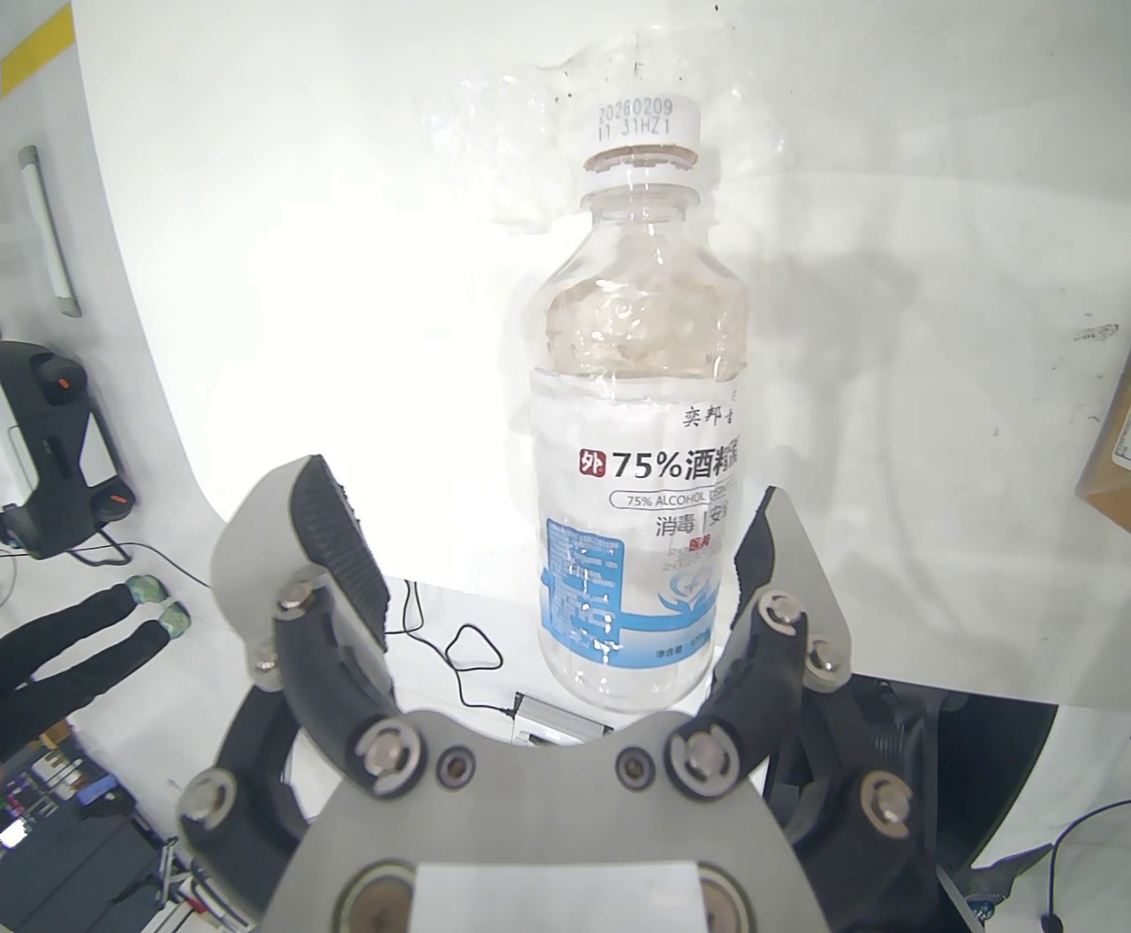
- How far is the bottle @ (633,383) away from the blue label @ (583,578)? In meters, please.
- Around 0.054 metres
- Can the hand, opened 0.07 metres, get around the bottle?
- Yes
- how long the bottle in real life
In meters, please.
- Around 0.159 metres
